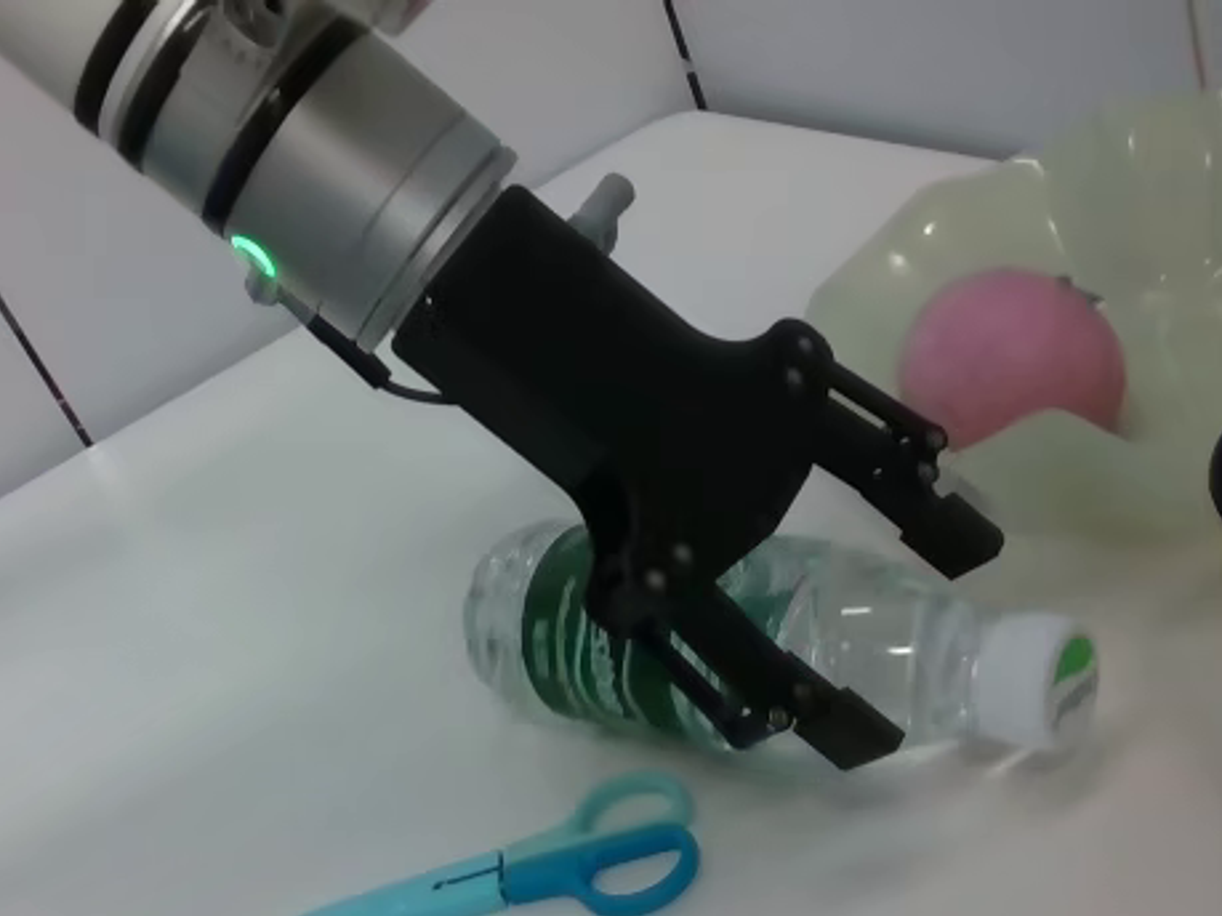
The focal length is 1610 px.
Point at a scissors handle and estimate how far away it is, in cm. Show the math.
Position in the image: (568, 872)
Endpoints: (511, 903), (697, 857)
Span in pixels = sqrt((697 - 511)^2 + (903 - 857)^2) = 192 px
Physical span: about 5.3 cm
Depth = focal length * physical span / span in pixels = 1610 * 5.3 / 192 = 44.4 cm
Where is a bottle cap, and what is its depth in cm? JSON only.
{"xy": [1036, 672], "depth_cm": 38.7}
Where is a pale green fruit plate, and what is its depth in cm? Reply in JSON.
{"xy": [1167, 206], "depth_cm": 54.5}
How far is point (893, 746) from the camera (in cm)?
37.4
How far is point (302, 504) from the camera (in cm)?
70.2
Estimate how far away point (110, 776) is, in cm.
58.1
